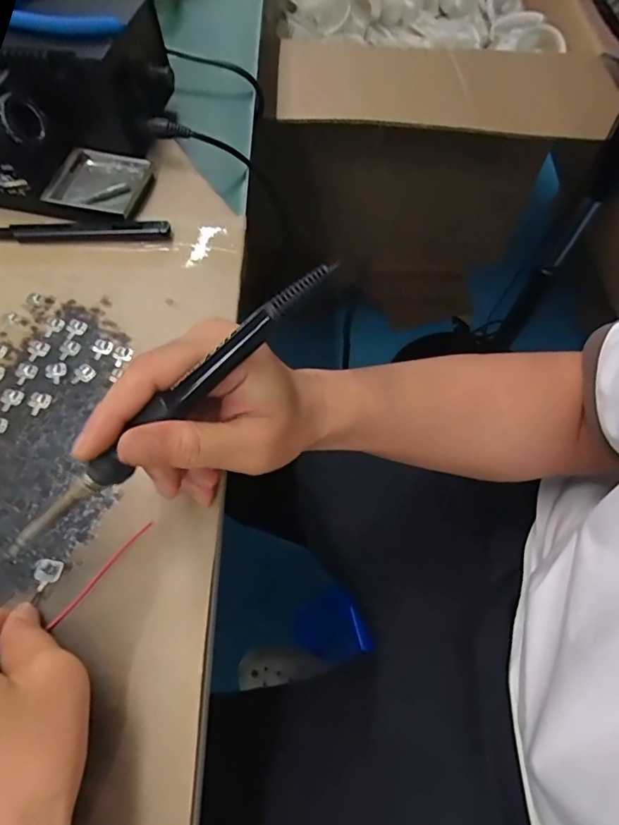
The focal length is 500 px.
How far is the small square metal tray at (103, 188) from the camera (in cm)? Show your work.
Edge pixels: (40, 199), (151, 165)
Actual span ≈ 9.5 cm
Apparent span = √((151 − 40)² + (199 − 165)²) = 116 px
Depth = focal length × actual span / apparent span = 500 × 9.5 / 116 = 40.9 cm
